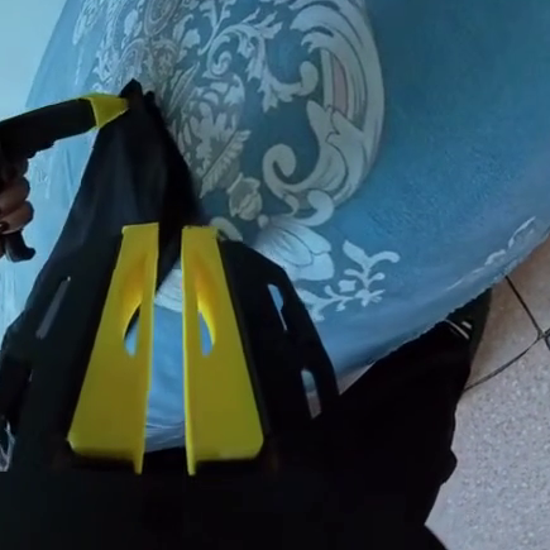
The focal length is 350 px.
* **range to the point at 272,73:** 184 mm.
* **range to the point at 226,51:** 211 mm.
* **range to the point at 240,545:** 45 mm.
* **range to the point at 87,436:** 56 mm.
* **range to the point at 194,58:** 237 mm.
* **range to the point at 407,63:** 142 mm.
